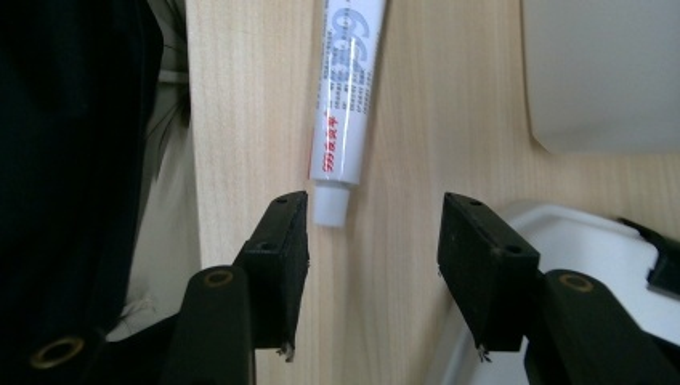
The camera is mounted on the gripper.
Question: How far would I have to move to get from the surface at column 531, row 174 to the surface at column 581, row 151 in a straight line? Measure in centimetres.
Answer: About 2.8 centimetres, straight-line.

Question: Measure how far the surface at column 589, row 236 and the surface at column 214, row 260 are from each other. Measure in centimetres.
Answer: Close to 15.6 centimetres.

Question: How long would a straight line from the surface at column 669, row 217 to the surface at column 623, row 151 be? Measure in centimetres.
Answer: Just about 7.8 centimetres.

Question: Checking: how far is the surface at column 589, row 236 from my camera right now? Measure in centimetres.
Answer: I'd say 13.3 centimetres.

